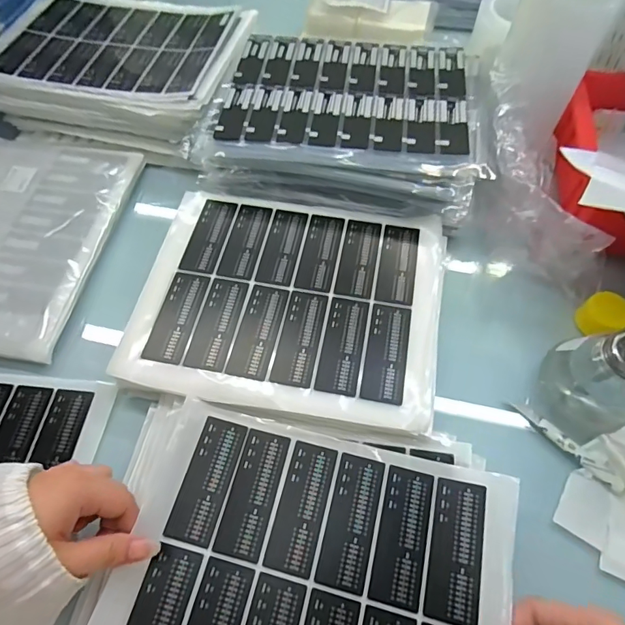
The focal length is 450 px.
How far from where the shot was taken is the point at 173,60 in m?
0.53

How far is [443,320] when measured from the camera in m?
0.55

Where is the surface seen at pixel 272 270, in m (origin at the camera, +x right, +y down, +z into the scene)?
(-0.039, -0.041, 0.437)

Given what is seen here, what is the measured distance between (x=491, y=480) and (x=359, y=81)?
42.3 cm

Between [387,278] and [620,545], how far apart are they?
280 millimetres

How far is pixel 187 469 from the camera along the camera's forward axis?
1.168ft

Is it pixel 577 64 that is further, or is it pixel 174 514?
pixel 577 64

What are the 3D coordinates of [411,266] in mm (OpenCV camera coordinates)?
(96, -45, 436)

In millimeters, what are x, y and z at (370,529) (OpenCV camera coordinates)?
(43, 162, 334)

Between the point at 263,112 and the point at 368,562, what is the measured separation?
0.43m

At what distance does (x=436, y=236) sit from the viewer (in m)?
0.45

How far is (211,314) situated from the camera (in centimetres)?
41.3

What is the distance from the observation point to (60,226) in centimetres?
48.3

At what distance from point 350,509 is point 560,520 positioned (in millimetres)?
168

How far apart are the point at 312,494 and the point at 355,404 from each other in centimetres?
7.7

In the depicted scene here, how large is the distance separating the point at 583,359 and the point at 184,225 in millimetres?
392

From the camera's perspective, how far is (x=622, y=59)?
493mm

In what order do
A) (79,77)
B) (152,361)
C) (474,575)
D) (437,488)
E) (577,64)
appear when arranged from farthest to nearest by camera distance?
(79,77), (577,64), (152,361), (437,488), (474,575)

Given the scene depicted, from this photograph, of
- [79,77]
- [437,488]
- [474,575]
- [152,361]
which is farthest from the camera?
[79,77]

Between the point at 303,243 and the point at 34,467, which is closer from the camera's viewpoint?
the point at 34,467

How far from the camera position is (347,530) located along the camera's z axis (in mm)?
334

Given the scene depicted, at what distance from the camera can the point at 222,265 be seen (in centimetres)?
43.9

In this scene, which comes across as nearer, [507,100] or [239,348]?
[239,348]
